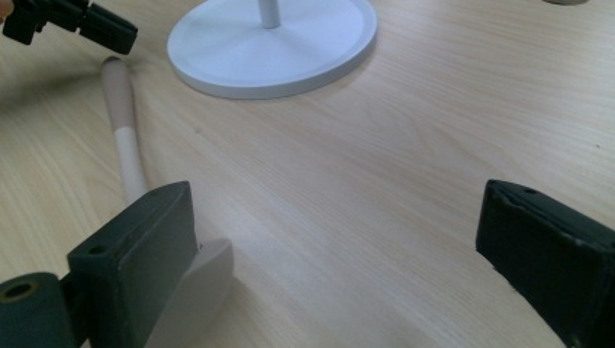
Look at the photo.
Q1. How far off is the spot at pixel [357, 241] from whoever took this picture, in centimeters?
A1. 17.4cm.

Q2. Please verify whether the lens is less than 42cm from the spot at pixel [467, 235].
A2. Yes.

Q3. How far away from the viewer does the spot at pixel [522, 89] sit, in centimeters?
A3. 24.1cm.

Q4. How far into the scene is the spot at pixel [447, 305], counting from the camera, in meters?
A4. 0.150m.

